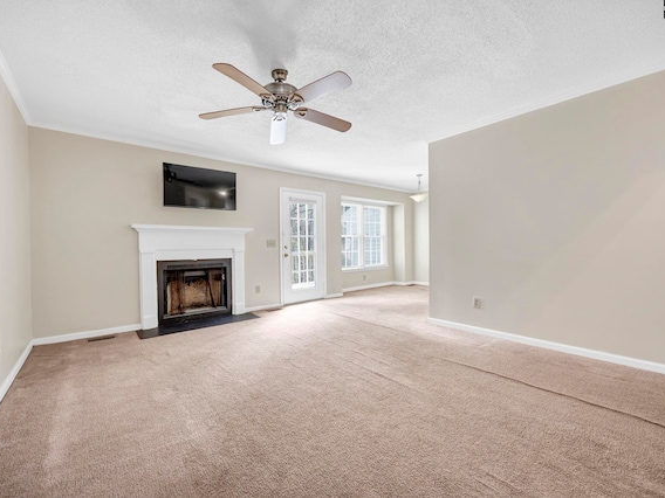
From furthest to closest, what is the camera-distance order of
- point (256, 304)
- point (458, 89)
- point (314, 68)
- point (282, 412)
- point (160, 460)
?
point (256, 304)
point (458, 89)
point (314, 68)
point (282, 412)
point (160, 460)

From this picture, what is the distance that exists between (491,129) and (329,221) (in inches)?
132

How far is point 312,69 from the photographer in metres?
2.33

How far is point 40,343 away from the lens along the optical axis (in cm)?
321

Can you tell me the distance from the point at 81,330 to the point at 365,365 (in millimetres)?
3370

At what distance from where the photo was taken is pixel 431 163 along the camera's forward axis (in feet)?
13.2

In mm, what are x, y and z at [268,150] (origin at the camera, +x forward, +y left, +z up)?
(4272, 929, 1421)

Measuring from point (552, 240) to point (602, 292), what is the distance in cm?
60

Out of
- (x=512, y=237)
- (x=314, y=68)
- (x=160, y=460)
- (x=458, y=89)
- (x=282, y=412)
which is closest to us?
(x=160, y=460)

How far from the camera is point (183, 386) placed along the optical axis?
230cm

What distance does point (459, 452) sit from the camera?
157 centimetres

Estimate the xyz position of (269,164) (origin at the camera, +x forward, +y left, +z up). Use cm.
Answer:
(504, 108, 144)

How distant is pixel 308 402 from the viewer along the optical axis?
2.06 metres

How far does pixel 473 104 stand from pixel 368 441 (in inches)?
123

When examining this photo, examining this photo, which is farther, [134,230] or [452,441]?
[134,230]

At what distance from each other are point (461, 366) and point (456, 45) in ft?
8.31

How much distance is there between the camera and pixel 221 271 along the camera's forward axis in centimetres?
461

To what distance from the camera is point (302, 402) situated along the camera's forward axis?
2.05 metres

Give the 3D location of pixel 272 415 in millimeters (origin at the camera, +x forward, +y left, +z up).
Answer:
(1899, 390, -1068)

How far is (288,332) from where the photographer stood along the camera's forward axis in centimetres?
371

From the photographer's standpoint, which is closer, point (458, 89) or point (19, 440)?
point (19, 440)

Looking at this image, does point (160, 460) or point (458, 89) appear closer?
point (160, 460)

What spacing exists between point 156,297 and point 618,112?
5333mm
